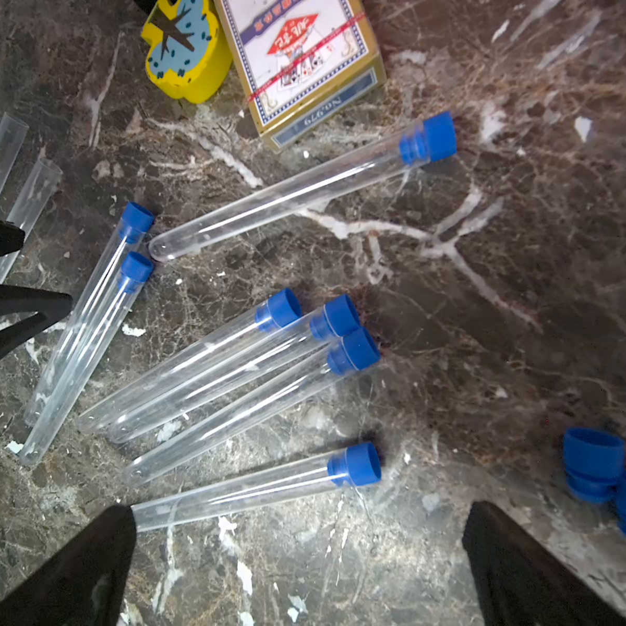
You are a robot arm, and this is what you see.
Among the yellow tree block and the blue stopper located at (352, 468), the end effector's fingertips are closer to the blue stopper.
